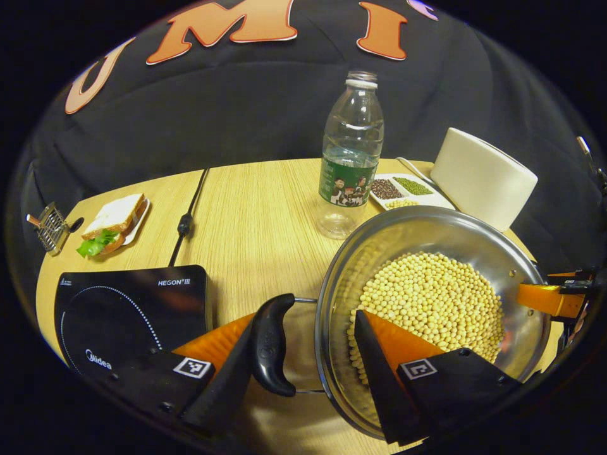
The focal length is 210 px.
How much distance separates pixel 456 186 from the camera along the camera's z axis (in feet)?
1.055

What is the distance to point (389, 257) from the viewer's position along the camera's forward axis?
19.4 centimetres

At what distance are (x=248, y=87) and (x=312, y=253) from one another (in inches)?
15.78

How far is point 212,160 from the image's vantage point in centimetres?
43.8

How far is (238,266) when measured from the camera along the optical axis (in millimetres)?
211

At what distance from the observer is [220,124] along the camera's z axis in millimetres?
373

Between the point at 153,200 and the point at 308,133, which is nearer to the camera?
the point at 153,200

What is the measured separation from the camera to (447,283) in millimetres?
174

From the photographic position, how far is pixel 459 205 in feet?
1.042

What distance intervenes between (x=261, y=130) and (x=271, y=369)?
0.479 metres

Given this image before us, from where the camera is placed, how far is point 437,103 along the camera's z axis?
0.329 metres

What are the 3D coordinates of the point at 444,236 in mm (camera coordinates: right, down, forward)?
(159, 10, 188)

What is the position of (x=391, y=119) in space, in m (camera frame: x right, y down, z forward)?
(0.209, -0.295, 0.385)

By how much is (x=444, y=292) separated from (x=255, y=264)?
0.210 metres

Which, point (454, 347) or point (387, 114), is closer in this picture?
point (454, 347)

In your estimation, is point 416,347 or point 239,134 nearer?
point 416,347

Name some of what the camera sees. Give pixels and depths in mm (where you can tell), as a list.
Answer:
- water bottle (349, 151)
- induction cooktop (133, 313)
- wooden table (257, 215): 276 mm
- pot (434, 316)

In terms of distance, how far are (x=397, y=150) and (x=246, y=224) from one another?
0.429m
